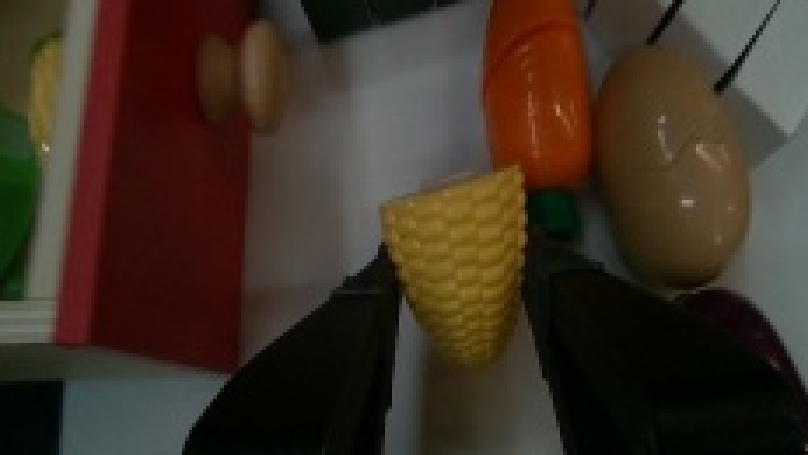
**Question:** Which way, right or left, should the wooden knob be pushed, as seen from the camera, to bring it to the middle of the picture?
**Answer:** right

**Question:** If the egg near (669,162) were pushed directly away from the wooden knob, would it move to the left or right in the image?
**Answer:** right

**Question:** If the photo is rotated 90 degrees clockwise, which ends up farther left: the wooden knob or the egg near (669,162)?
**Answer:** the egg

